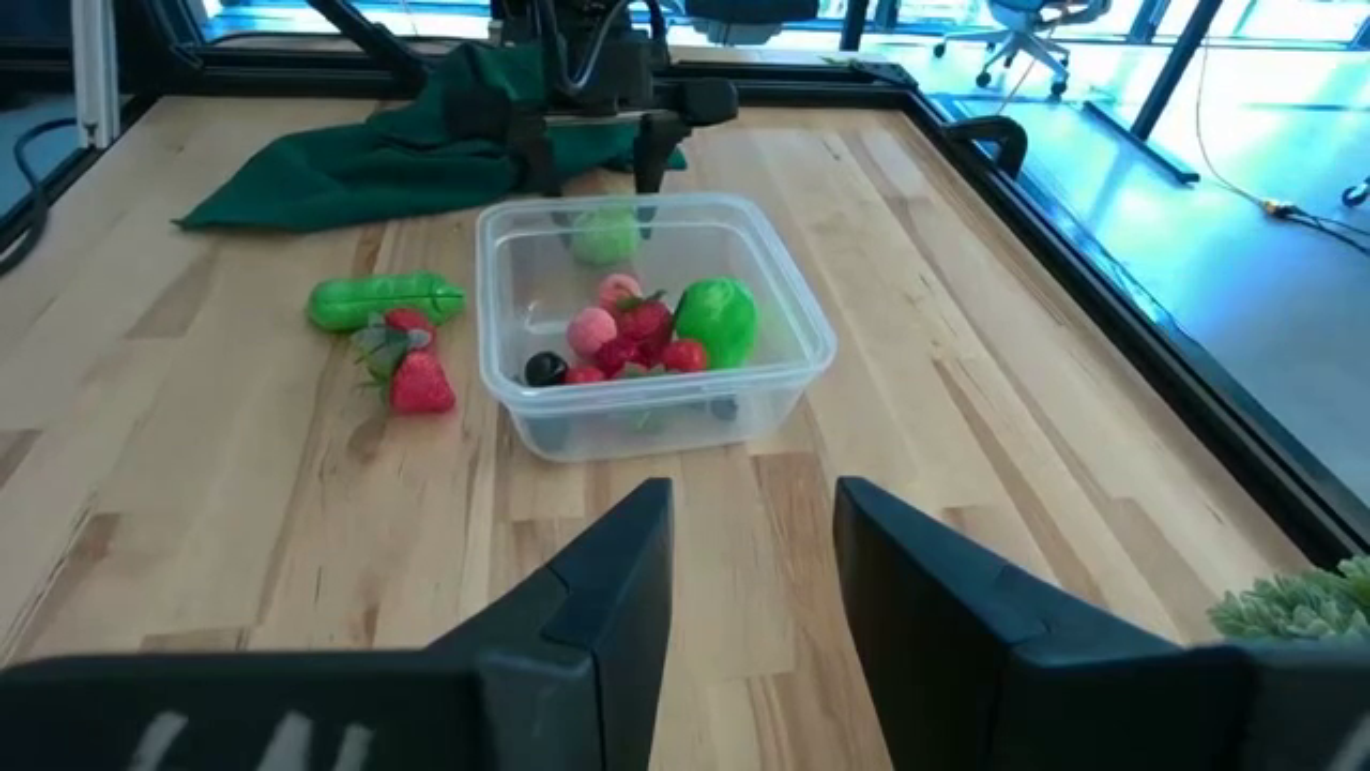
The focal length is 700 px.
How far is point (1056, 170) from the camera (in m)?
2.683
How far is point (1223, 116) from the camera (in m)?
3.136
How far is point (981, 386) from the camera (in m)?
0.424
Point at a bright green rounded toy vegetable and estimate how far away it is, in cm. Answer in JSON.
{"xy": [349, 300], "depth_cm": 40.1}
